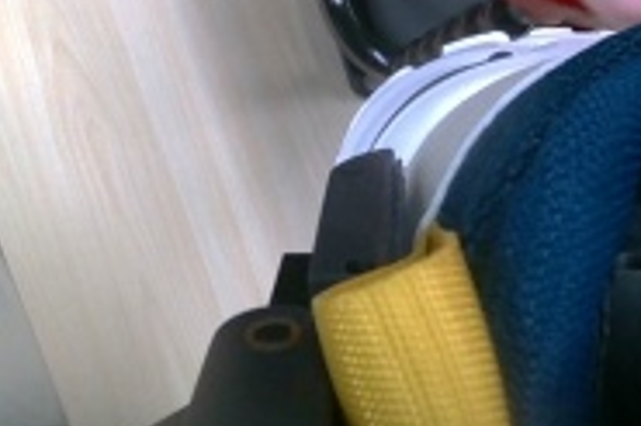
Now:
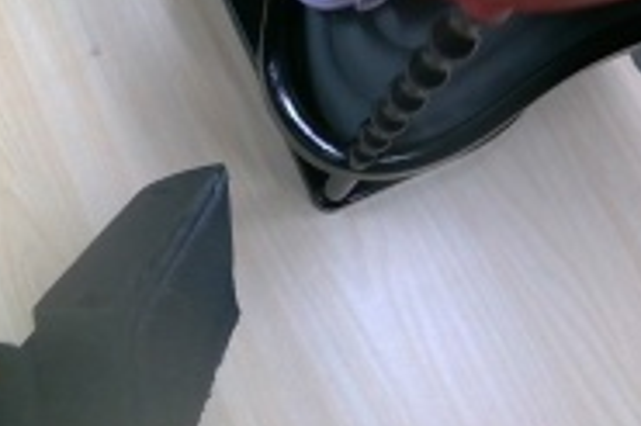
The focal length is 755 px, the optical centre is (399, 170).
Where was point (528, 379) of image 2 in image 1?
hidden
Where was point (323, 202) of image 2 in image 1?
[361, 90]
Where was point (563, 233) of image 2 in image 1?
hidden
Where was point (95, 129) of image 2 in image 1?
out of view
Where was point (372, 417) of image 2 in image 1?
hidden
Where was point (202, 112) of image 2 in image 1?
out of view
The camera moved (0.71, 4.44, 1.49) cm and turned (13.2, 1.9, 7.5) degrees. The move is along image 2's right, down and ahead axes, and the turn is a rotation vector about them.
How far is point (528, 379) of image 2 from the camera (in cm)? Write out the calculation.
Same point in image 1: hidden, so can't triangulate
Depth by eye: about 47.8 cm
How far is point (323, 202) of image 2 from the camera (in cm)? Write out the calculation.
Same point in image 1: (361, 90)
Lens distortion: small
Without the rotation = (361, 90) rotated by (-13.2, -1.9, -7.5) degrees = (337, 272)
Disparity in y = 272 - 202 = 70 px
Pixels from centre = 272 - 170 = 102 px
Depth = (focal length * move down - pixels from centre * move ahead) / disparity = (755 * 4.44 - 102 * 1.49) / 70 = (3352.2 - 151.98) / 70 = 3200.22 / 70 = 45.7 cm
